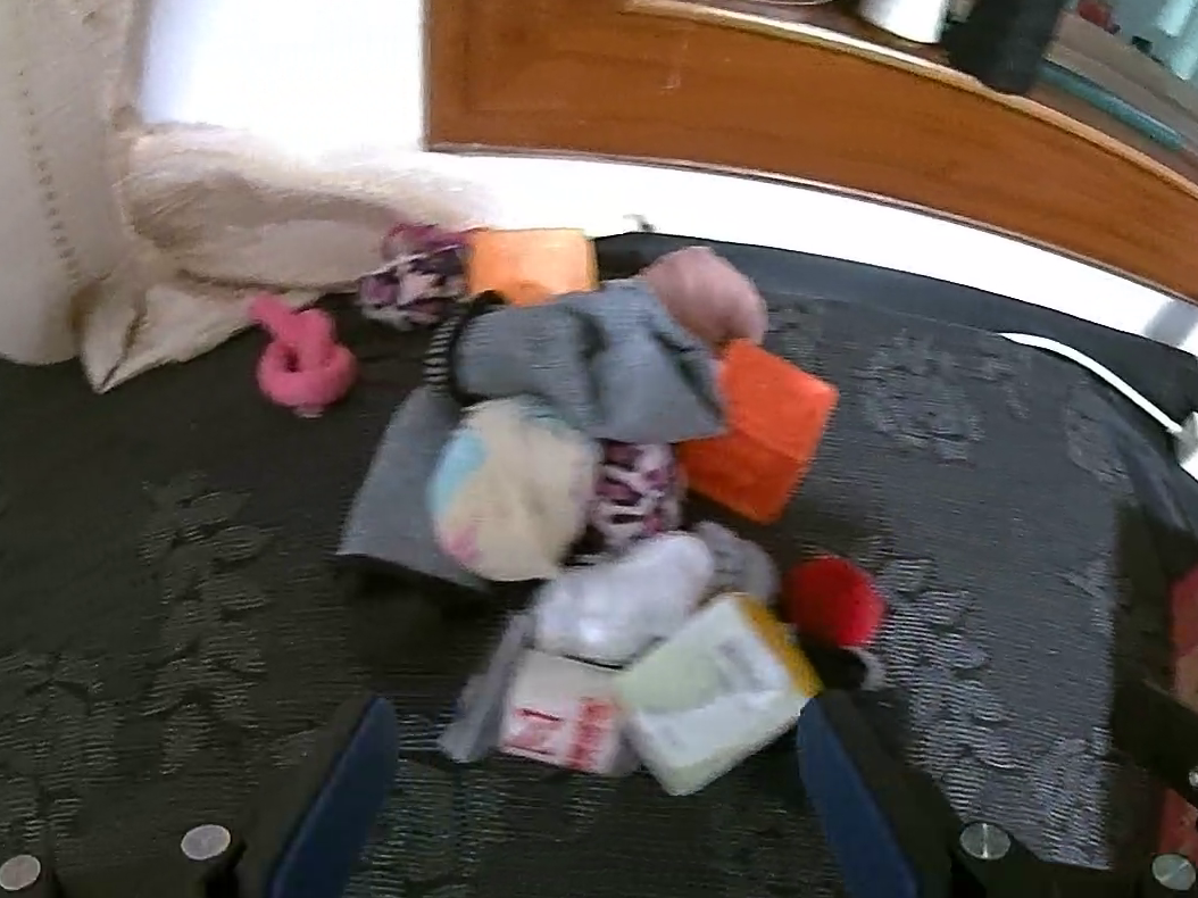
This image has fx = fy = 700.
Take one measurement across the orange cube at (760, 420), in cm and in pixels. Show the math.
Physical span ~ 7.2 cm
Opposite edges: (723, 507), (787, 361)
Span in the image = sqrt((787 - 723)**2 + (507 - 361)**2) = 159 px
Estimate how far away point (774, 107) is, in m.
0.358
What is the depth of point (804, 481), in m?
0.333
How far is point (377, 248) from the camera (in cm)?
35.7
